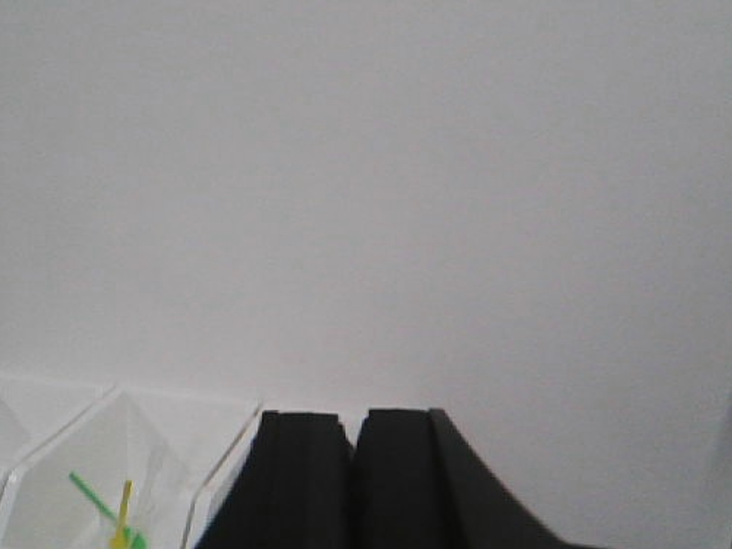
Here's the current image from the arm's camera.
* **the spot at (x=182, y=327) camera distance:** 0.749 m
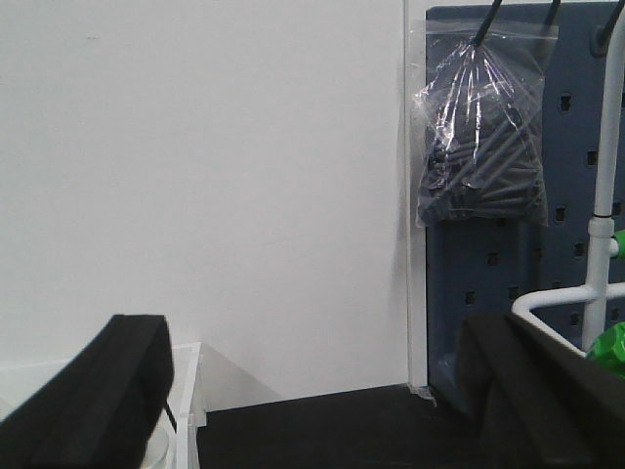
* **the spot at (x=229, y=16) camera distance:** 0.622 m
